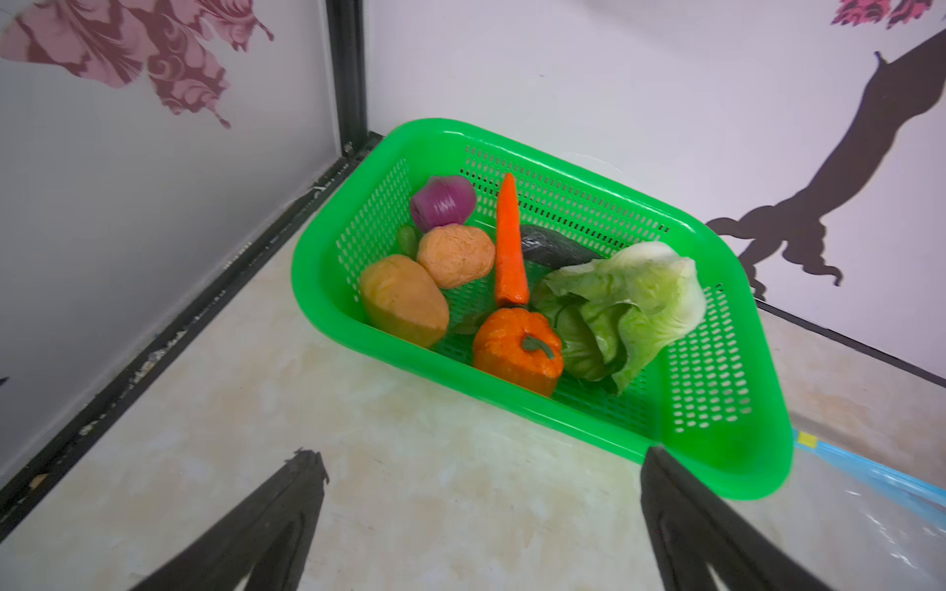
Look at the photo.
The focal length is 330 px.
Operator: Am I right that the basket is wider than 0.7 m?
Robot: No
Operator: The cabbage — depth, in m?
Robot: 0.256 m
